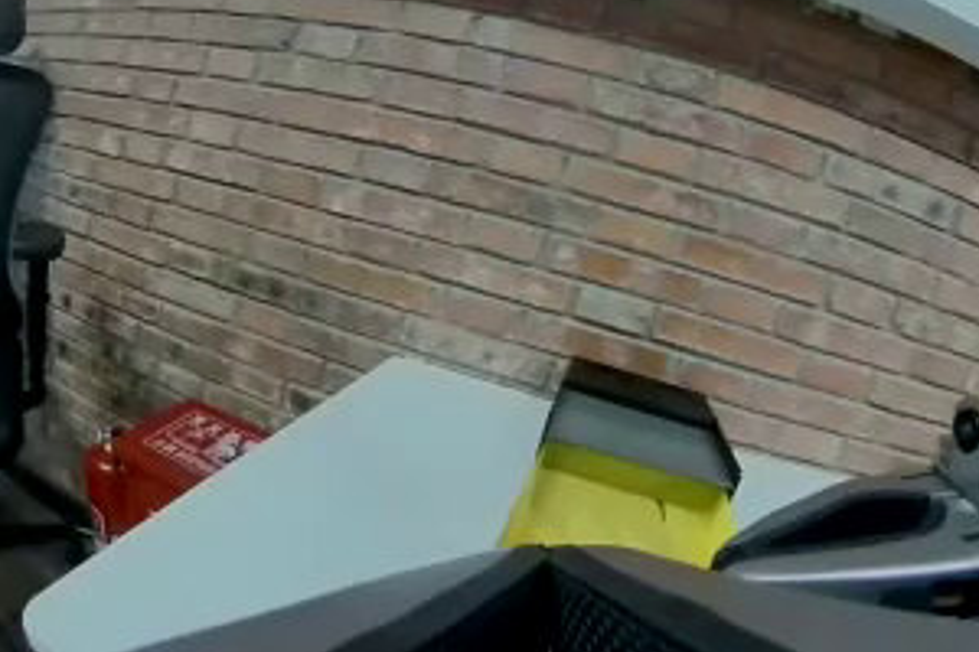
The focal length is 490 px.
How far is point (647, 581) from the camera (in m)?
0.08
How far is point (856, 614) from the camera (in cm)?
6.2
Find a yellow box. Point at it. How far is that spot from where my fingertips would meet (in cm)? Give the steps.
Where the fingertips would meet: at (575, 538), depth ≈ 11.0 cm
Yellow box: at (618, 506), depth ≈ 47.4 cm
Ahead = object depth - fingertip depth = 47.4 - 11.0 = 36.4 cm
Right of the fingertips ≈ 7.0 cm
Down from the fingertips ≈ 14.4 cm
Total distance = √(ahead² + right² + down²) = √(36.4² + 7.0² + 14.4²) = 39.8 cm
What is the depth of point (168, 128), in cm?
74.5
